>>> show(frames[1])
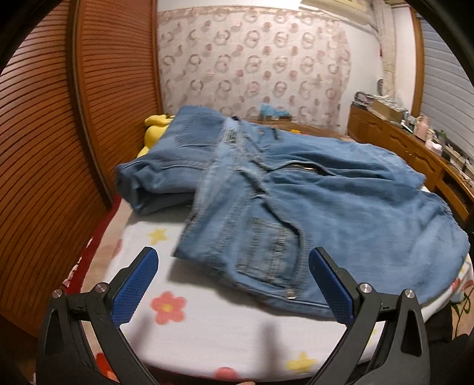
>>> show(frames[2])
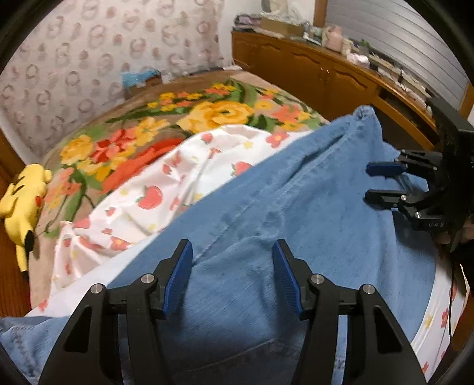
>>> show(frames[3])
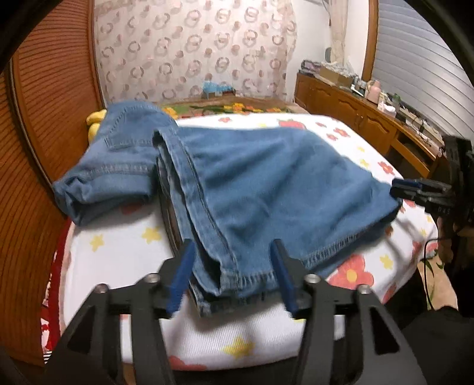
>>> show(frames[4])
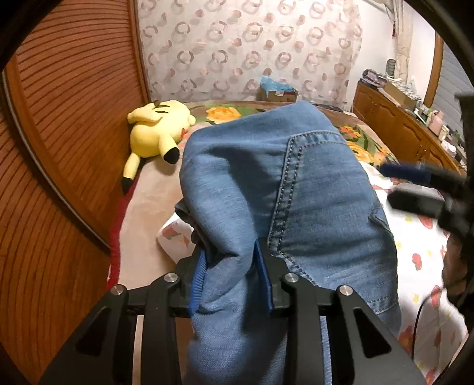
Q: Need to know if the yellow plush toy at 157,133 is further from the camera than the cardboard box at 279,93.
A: No
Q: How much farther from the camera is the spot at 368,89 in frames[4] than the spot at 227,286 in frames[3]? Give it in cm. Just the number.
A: 119.7
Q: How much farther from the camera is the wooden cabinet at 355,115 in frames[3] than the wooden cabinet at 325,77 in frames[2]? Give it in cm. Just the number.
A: 28.2
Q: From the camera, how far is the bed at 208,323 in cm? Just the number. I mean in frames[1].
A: 13.1
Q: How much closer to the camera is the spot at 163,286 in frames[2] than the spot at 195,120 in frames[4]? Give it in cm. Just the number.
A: 83.2
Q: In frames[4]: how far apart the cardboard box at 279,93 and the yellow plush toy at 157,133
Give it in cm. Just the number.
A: 131.4
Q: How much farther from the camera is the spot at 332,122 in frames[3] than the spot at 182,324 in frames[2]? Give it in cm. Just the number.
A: 38.3
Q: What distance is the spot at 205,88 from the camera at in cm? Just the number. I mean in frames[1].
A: 179.8
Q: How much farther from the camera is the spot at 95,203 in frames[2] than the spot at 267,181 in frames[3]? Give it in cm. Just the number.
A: 31.6
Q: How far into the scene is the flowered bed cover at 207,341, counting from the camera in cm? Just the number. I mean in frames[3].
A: 12.7
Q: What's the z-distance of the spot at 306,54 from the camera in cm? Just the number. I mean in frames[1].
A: 144.1
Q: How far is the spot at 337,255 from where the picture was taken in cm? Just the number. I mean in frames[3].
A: 17.2
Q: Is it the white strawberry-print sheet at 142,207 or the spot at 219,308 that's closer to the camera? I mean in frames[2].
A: spot at 219,308
